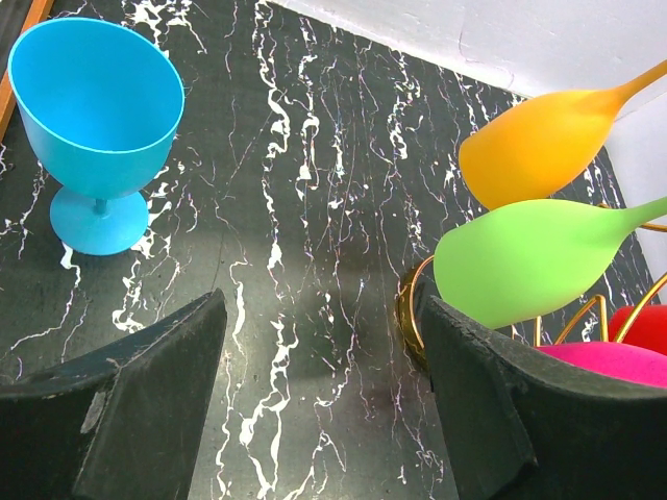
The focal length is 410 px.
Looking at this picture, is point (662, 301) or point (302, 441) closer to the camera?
point (302, 441)

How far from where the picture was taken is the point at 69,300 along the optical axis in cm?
31.4

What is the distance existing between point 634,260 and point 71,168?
855mm

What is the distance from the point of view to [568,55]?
27.36 inches

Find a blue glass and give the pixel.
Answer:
[99, 114]

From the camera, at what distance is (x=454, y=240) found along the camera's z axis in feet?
0.941

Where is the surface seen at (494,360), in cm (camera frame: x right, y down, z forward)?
(3.5, 2.3, 8.5)

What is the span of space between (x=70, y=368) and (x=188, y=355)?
0.033 metres

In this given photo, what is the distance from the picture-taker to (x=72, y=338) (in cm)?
30.7

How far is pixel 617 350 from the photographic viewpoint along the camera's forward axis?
25.4 cm

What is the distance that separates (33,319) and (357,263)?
29.5 cm

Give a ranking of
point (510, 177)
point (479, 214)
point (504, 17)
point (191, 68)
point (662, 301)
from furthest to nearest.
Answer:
1. point (662, 301)
2. point (504, 17)
3. point (479, 214)
4. point (191, 68)
5. point (510, 177)

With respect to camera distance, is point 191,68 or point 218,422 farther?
point 191,68

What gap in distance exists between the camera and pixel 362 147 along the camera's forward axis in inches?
20.20

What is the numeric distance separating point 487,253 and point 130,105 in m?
0.249

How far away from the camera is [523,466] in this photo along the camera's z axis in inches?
2.76

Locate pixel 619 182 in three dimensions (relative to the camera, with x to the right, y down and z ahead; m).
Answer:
(0.587, -0.140, 0.807)

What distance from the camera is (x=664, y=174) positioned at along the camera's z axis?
2.523 feet
